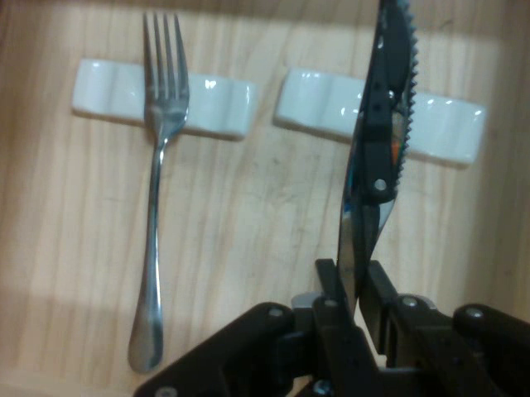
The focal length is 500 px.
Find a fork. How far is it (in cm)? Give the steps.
Pixel: (153, 208)
Edge pixels: (151, 370), (168, 19)
Apparent size = √((168 - 151)² + (370 - 19)²) = 351 px
Actual size ≈ 21.5 cm
Depth = focal length × actual size / apparent size = 500 × 21.5 / 351 = 30.6 cm
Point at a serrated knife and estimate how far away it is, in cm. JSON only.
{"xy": [383, 141], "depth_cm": 14.7}
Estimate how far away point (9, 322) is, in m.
0.32
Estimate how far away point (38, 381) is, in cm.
30.5
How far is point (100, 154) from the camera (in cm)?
31.6
